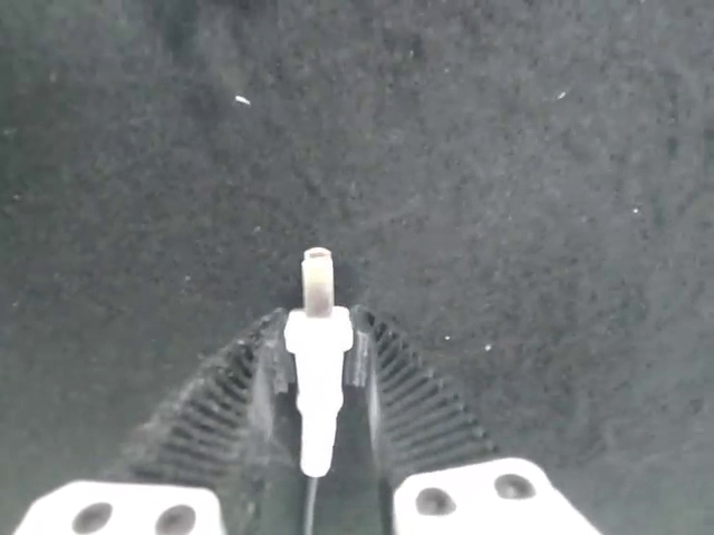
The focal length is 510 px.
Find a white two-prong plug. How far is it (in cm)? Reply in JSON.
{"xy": [316, 367], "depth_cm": 11.9}
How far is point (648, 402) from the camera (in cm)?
14.5
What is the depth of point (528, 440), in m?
0.143
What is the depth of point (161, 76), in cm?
11.4
